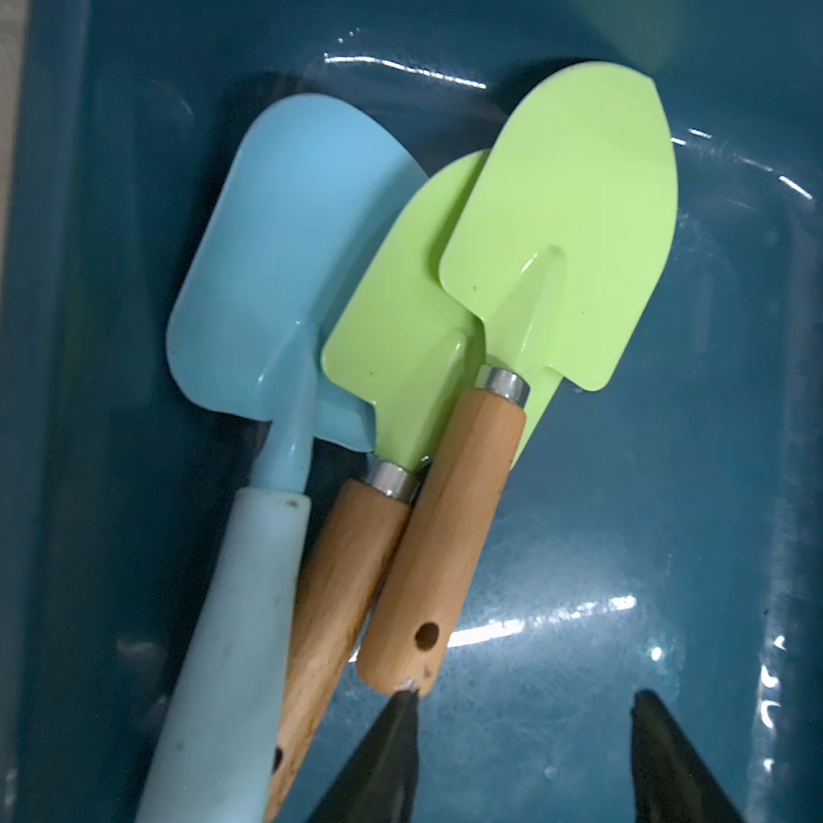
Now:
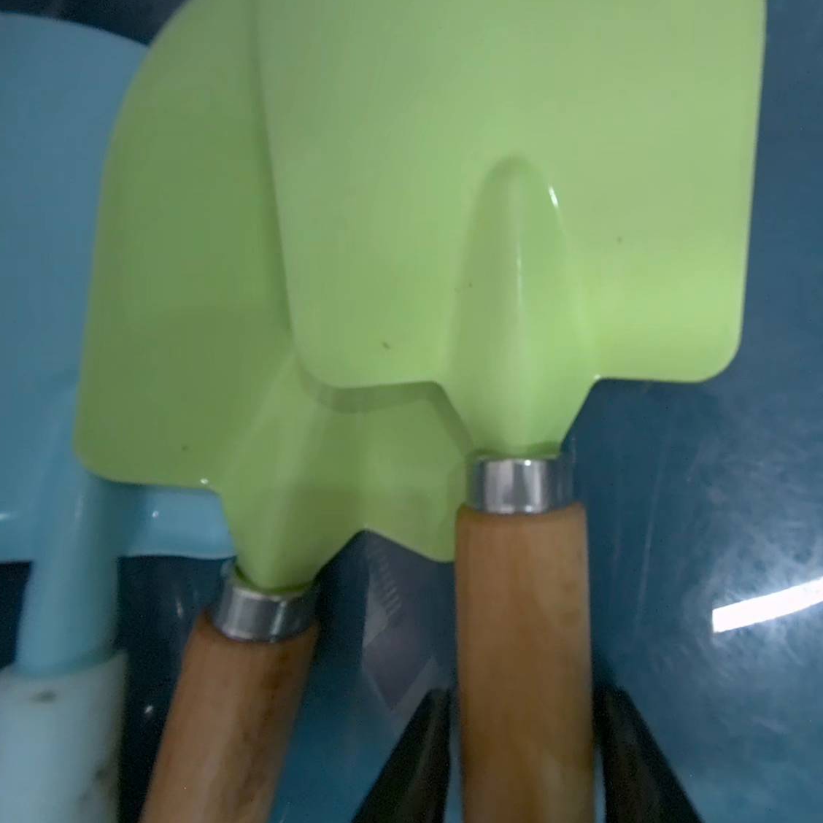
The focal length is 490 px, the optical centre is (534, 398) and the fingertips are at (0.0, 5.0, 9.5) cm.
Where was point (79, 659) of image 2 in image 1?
[299, 489]
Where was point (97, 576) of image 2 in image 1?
[311, 439]
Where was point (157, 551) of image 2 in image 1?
[323, 439]
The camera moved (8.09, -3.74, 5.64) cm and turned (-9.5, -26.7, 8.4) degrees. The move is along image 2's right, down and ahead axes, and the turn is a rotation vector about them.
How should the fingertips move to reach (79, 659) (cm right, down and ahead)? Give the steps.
Match in image 1: (299, 489)
Lens distortion: small
With the camera's turn undone = (299, 489) rotated by (9.5, 26.7, -8.4) degrees = (553, 415)
Disparity in x = 553 − 79 = 474 px
Pixels from centre = 553 − 534 = 19 px
Depth = (focal length × move right − pixels from centre × move ahead) / disparity = (490 × 8.09 − 19 × 5.64) / 474 = (3964.1 − 107.16) / 474 = 3856.94 / 474 = 8.1 cm
Right of the camera ≈ -7.6 cm
Down from the camera ≈ 4.1 cm
From the fingertips = (right, down, depth) − fingertips = (-7.6, 4.1, 8.1) − (0.0, 5.0, 9.5) = (-7.6, -0.9, -1.4) cm
Would closing now pinch that exact spot? no
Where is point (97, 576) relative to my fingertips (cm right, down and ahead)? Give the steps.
Match in image 1: (311, 439)
Lens distortion: small
With the camera's turn undone = (311, 439) rotated by (9.5, 26.7, -8.4) degrees = (555, 370)
Disparity in x = 555 − 97 = 458 px
Pixels from centre = 555 − 534 = 21 px
Depth = (focal length × move right − pixels from centre × move ahead) / disparity = (490 × 8.09 − 21 × 5.64) / 458 = (3964.1 − 118.44) / 458 = 3845.66 / 458 = 8.4 cm
Right of the camera = (x − centre x) × depth / focal length = (97 − 534) × 8.4 / 490 = -7.5 cm
Down from the camera = (y − centre y) × depth / focal length = (576 − 398) × 8.4 / 490 = 3.1 cm
From the fingertips = (right, down, depth) − fingertips = (-7.5, 3.1, 8.4) − (0.0, 5.0, 9.5) = (-7.5, -1.9, -1.1) cm
Would closing now pinch that exact spot? no
